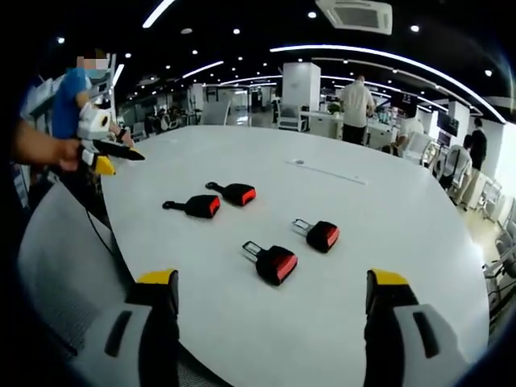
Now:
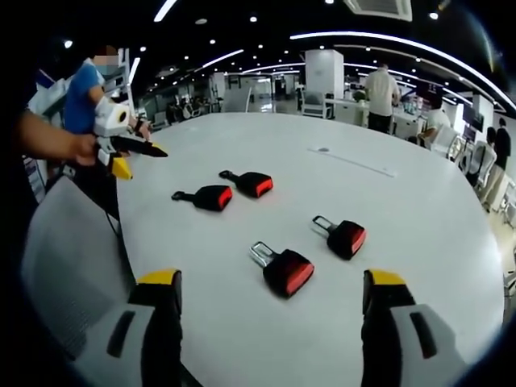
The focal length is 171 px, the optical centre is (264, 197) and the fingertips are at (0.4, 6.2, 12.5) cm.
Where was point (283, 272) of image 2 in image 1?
[272, 264]
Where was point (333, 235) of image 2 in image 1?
[311, 234]
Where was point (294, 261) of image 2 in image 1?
[281, 254]
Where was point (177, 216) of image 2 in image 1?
[169, 224]
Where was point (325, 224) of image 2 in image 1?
[303, 225]
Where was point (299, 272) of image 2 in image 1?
[285, 263]
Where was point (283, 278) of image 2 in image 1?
[272, 269]
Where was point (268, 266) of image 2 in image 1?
[258, 260]
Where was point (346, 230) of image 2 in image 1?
[321, 229]
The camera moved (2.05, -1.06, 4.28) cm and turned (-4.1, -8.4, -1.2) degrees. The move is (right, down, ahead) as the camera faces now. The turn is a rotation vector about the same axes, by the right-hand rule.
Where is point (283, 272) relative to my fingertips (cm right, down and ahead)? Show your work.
In image 1: (272, 264)
Lens distortion: too large to triangulate
Depth ~ 18.0 cm
Right of the camera ~ 2.1 cm
Down from the camera ~ 8.5 cm
Offset = (right, down, depth) - fingertips = (2.1, 8.5, 18.0) - (0.4, 6.2, 12.5) = (1.7, 2.3, 5.5) cm
Between the fingers? no
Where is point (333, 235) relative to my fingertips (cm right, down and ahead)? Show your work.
In image 1: (311, 234)
Lens distortion: too large to triangulate
Depth ~ 22.4 cm
Right of the camera ~ 9.7 cm
Down from the camera ~ 5.4 cm
Offset = (right, down, depth) - fingertips = (9.7, 5.4, 22.4) - (0.4, 6.2, 12.5) = (9.3, -0.8, 9.9) cm
Between the fingers? no
